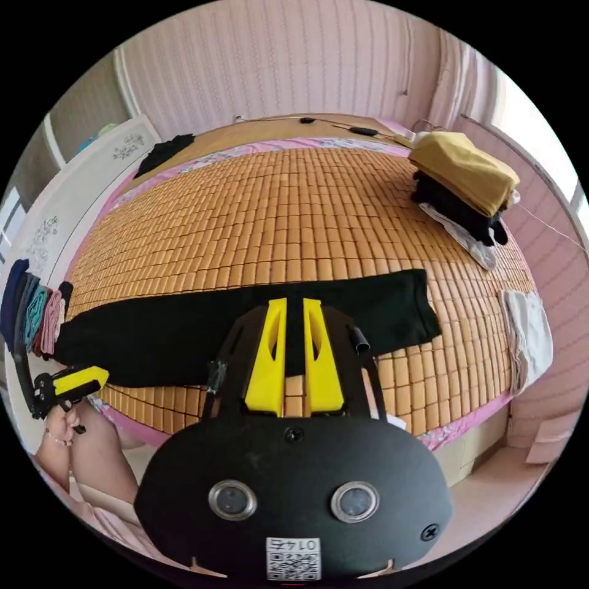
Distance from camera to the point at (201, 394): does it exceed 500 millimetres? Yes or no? no
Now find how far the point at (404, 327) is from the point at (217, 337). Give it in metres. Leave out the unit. 0.278
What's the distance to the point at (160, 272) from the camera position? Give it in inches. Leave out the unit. 11.9
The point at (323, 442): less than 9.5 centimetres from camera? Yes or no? yes
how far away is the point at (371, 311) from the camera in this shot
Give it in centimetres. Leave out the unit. 23.9
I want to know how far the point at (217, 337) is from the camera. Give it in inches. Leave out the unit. 9.3
